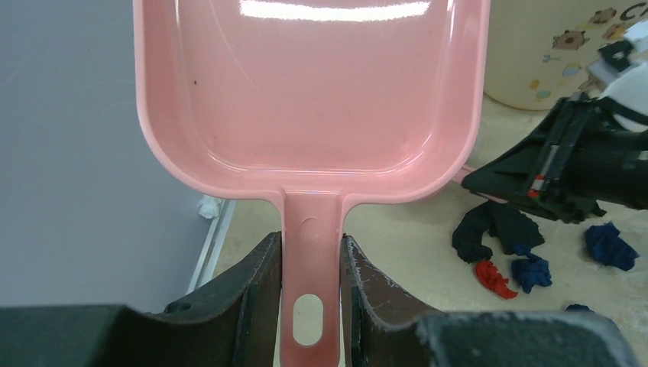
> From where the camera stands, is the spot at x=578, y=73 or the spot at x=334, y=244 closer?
the spot at x=334, y=244
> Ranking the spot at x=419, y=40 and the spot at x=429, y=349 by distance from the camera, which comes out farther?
the spot at x=419, y=40
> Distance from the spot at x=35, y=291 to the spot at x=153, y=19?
12.9 inches
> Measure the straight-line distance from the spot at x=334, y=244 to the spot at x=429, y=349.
3.9 inches
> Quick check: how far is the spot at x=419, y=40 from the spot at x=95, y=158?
14.3 inches
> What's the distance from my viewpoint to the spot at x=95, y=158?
14.0 inches
